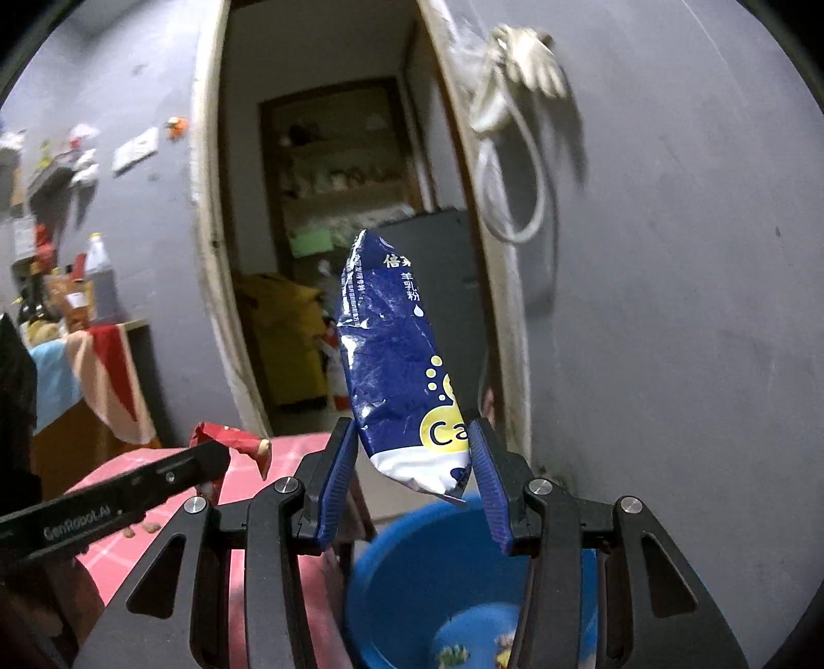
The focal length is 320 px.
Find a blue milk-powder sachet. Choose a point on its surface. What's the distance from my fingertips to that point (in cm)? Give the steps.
Where the fingertips would meet: pixel (411, 430), depth ≈ 12.9 cm
Blue milk-powder sachet: pixel (405, 407), depth ≈ 12.4 cm
Forward = object depth - fingertip depth = 12.4 - 12.9 = -0.5 cm
Right of the fingertips ≈ -0.3 cm
Down from the fingertips ≈ -1.1 cm
Straight-line distance = √(forward² + right² + down²) = √((-0.5)² + (-0.3)² + (-1.1)²) = 1.2 cm
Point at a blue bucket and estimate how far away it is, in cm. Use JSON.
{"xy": [433, 584], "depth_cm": 34.3}
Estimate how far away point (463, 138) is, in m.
0.704
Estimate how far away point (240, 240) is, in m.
1.713
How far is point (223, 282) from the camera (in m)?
0.683
